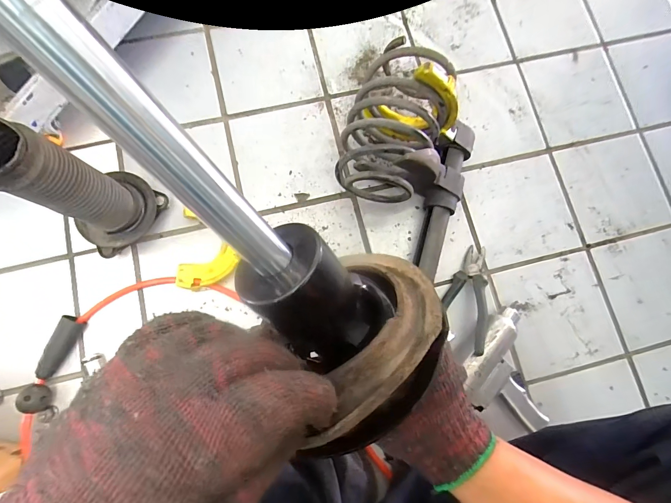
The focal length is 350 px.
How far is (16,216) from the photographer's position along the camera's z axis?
731 millimetres

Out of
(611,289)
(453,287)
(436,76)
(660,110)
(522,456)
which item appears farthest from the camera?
(660,110)

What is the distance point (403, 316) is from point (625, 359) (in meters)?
0.703

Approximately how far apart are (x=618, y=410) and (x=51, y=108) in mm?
1123

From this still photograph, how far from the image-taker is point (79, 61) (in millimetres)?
108

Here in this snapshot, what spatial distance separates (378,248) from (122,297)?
1.563 feet

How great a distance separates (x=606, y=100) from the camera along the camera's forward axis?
0.858 metres

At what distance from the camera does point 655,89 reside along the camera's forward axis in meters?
0.972

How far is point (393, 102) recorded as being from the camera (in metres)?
0.537

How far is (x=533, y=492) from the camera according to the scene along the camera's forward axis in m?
0.227

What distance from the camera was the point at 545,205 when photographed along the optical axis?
74.2 cm

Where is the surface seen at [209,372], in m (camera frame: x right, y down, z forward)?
(-0.053, 0.051, 0.146)

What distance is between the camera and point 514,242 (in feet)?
2.278

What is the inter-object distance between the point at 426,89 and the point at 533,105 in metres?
0.419

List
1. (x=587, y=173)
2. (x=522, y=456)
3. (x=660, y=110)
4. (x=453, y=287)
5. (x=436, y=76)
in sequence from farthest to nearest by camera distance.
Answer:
(x=660, y=110)
(x=587, y=173)
(x=453, y=287)
(x=436, y=76)
(x=522, y=456)

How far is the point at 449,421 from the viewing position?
238 millimetres

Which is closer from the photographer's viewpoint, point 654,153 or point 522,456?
point 522,456

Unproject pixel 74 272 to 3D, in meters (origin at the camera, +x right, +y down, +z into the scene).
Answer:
(-0.477, 0.039, 0.634)

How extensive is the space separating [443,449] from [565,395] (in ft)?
1.894

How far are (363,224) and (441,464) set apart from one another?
0.485 metres

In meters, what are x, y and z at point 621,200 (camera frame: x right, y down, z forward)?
(0.648, -0.116, 0.787)

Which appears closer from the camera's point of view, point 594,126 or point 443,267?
point 443,267

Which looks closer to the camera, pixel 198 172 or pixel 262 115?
pixel 198 172
